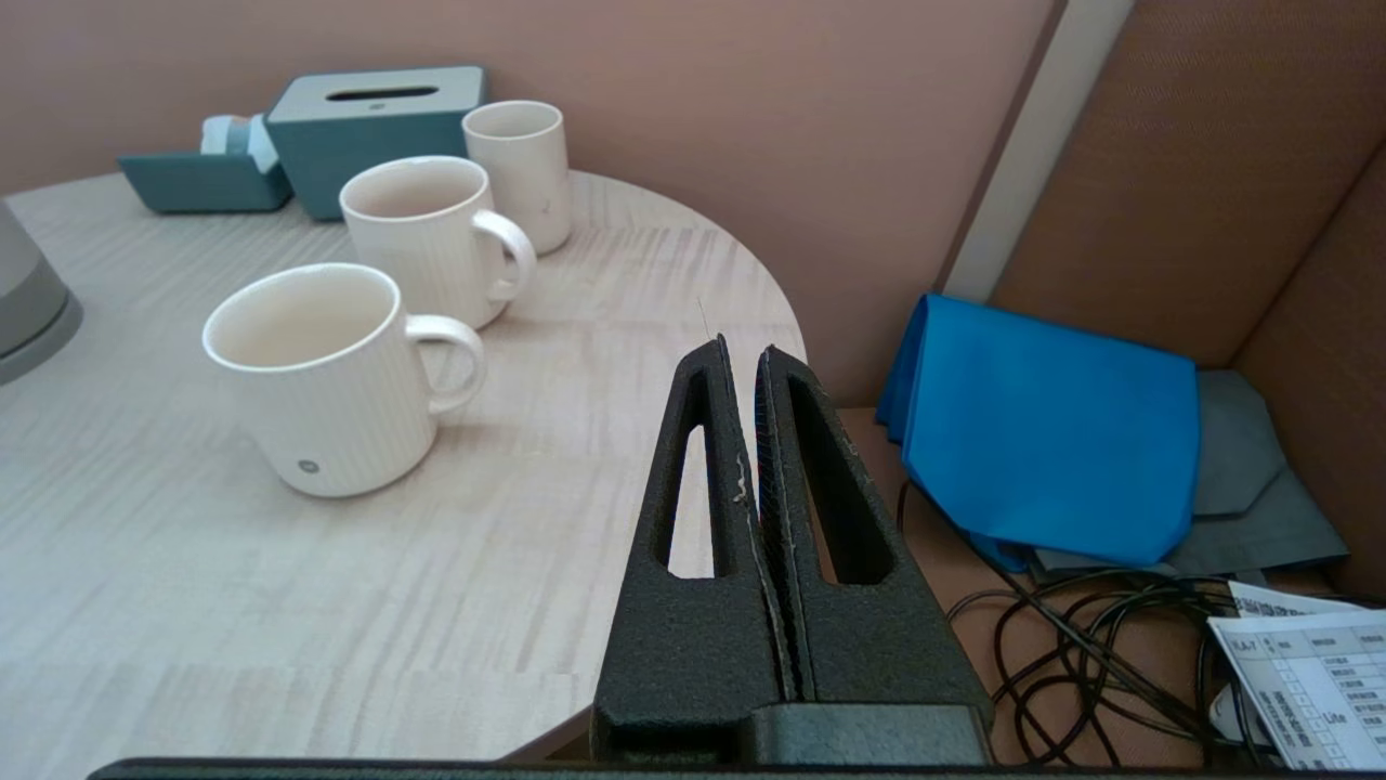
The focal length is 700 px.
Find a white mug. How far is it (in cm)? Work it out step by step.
Location: (310, 337)
Opposite edges: (283, 272), (418, 462)
Span in pixels = √((418 − 283)² + (462 − 272)²) = 233 px
Actual span ≈ 11.9 cm
Distance from the camera = focal length × actual span ÷ span in pixels = 700 × 11.9 ÷ 233 = 35.8 cm
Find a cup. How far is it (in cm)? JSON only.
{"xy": [532, 193], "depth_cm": 52.3}
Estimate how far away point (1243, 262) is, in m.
0.653
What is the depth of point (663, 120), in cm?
68.1
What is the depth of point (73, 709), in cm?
28.3
